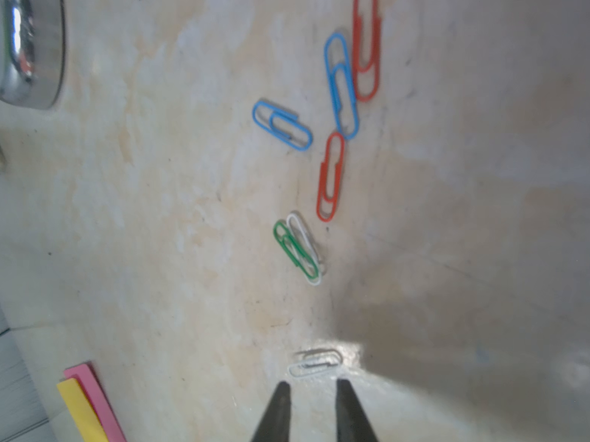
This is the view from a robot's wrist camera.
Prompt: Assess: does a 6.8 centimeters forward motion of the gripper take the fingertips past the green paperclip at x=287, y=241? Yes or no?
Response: yes

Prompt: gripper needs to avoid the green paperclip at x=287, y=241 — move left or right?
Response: right

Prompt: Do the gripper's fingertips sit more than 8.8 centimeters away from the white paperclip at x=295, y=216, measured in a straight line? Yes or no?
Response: no

